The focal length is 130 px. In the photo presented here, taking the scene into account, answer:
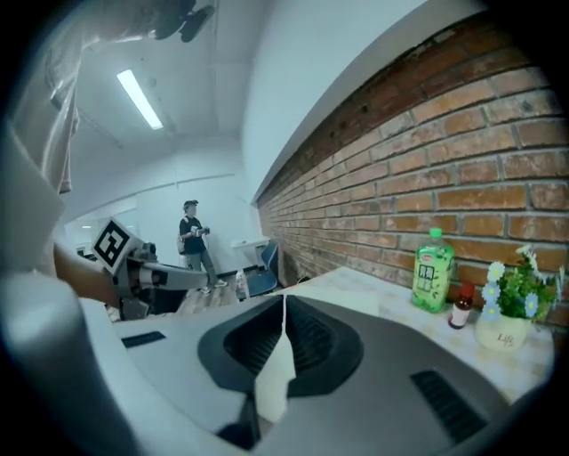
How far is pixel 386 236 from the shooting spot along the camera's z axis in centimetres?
40.1

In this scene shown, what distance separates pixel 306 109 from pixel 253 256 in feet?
9.16

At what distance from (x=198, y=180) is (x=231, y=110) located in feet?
5.08

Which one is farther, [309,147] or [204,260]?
[204,260]

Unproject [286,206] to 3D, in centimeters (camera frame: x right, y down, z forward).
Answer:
(0.4, -21.1, 122.1)

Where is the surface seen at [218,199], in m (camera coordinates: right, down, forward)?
(-1.434, -0.616, 2.631)

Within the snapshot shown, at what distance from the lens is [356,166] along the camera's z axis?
46.3 centimetres

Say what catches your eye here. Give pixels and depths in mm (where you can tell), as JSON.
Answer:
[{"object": "person", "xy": [191, 233]}, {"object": "folder", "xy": [359, 298], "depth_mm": 299}]

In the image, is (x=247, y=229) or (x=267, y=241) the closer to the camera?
(x=267, y=241)

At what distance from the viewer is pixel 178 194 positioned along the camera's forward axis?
235.5cm

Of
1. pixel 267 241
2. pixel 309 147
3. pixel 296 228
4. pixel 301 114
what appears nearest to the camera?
pixel 301 114

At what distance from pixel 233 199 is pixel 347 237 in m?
2.65

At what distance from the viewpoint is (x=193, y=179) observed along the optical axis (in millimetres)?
2443

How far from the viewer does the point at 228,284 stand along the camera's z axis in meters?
2.31

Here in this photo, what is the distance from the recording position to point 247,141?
71.71 inches

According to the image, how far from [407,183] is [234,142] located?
3405 mm

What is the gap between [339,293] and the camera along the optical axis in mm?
342

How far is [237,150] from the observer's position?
2.72 meters
